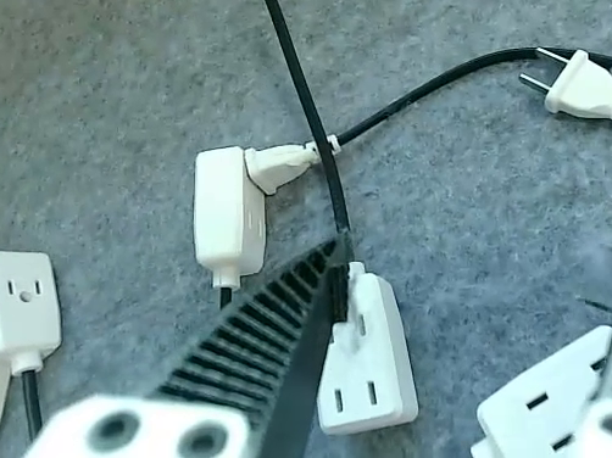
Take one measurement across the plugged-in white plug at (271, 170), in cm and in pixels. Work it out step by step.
Physical size ≈ 3.1 cm
Edges: (247, 173), (310, 166)
Size in pixels = sqrt((310 - 247)^2 + (173 - 166)^2) = 63 px
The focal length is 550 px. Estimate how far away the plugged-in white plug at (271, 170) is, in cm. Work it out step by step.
Distance from the camera = focal length * physical size / size in pixels = 550 * 3.1 / 63 = 27.1 cm
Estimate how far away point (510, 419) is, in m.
0.17
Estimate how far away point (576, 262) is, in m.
0.20
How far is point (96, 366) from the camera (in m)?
0.26
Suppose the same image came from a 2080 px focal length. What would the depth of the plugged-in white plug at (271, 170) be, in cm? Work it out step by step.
Distance from the camera = focal length * physical size / size in pixels = 2080 * 3.1 / 63 = 102.3 cm
